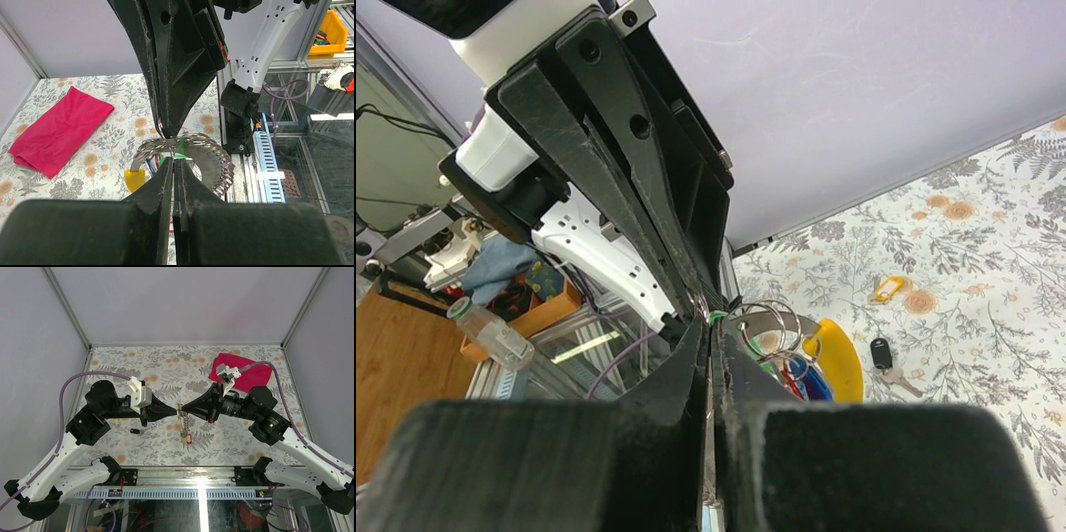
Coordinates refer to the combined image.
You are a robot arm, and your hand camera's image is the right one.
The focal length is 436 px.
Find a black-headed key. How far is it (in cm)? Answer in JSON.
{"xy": [883, 352], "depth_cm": 53.3}
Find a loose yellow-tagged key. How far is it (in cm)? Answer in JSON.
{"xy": [890, 288], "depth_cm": 60.0}
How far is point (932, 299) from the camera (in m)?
0.56
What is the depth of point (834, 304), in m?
0.63
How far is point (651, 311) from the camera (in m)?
0.52
